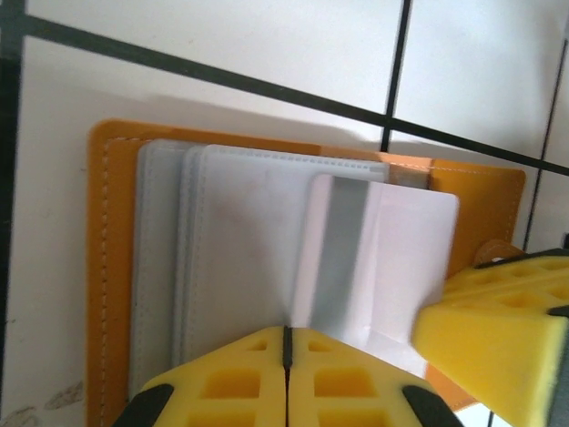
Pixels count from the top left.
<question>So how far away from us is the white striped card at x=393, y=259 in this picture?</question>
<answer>The white striped card at x=393, y=259 sits about 108 millimetres away.</answer>
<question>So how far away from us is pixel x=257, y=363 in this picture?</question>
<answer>Pixel x=257, y=363 sits about 72 millimetres away.</answer>
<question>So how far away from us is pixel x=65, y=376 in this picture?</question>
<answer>Pixel x=65, y=376 sits about 82 millimetres away.</answer>
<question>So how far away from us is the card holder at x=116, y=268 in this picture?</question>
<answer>The card holder at x=116, y=268 sits about 80 millimetres away.</answer>
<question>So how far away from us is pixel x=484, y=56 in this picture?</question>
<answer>Pixel x=484, y=56 sits about 137 millimetres away.</answer>
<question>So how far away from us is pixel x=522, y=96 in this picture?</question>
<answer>Pixel x=522, y=96 sits about 152 millimetres away.</answer>
